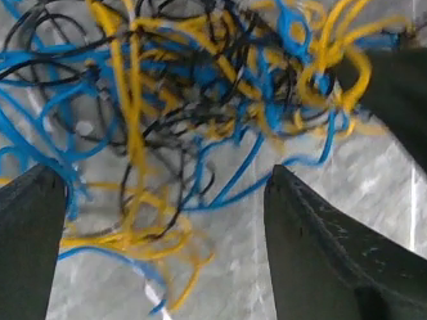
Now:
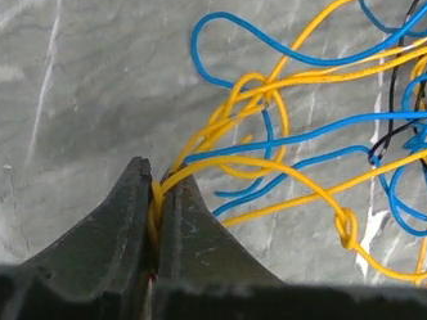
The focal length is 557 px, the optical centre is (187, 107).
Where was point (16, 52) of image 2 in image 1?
out of view
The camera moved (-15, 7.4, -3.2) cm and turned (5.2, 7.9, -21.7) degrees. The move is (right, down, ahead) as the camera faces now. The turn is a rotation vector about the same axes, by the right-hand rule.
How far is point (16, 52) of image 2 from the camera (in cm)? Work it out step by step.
Match in image 1: out of view, so can't triangulate
Estimated depth: about 17.0 cm
